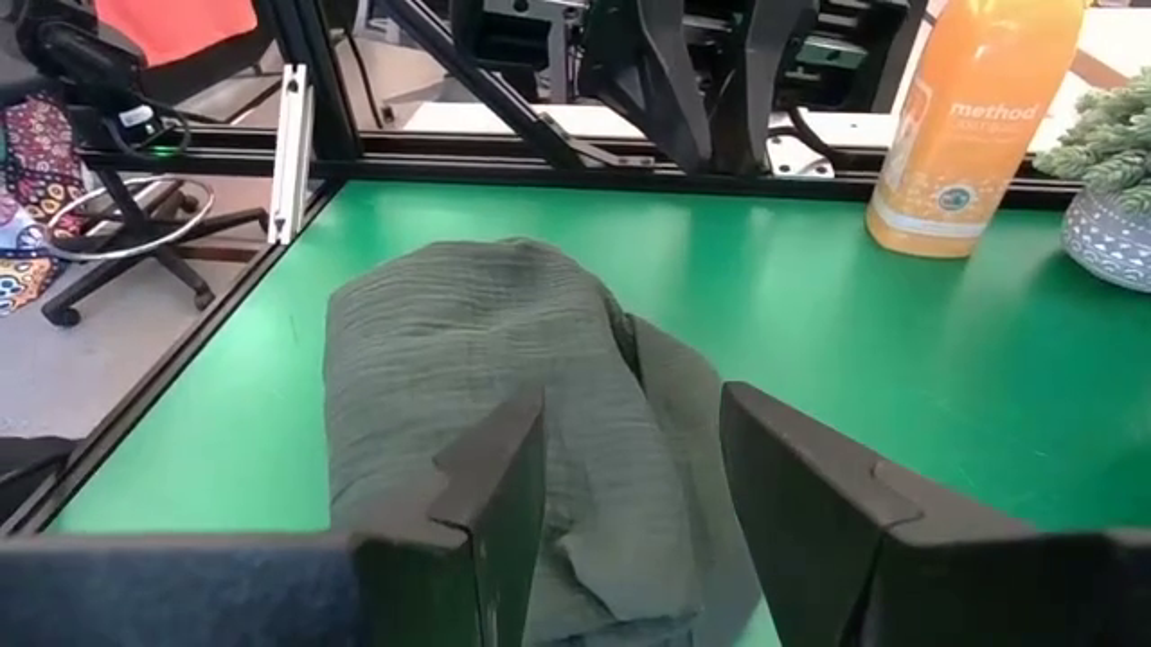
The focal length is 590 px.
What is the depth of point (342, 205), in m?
0.525
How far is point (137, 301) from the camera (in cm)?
174.7
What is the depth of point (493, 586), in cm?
6.8
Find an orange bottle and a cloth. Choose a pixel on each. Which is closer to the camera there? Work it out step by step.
Orange bottle: pixel (1004, 42), depth: about 33.9 cm
Cloth: pixel (473, 320), depth: about 28.3 cm
Depths: 28.3 < 33.9
Closer: cloth
